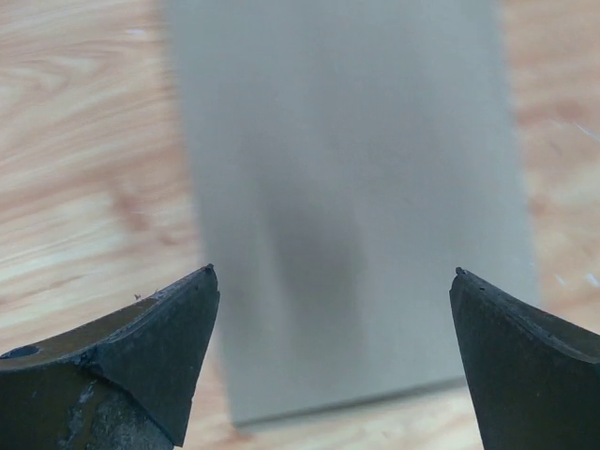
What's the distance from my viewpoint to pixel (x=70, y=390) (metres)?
0.069 metres
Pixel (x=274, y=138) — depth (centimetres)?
24.6 centimetres
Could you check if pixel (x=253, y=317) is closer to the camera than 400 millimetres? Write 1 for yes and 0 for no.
1
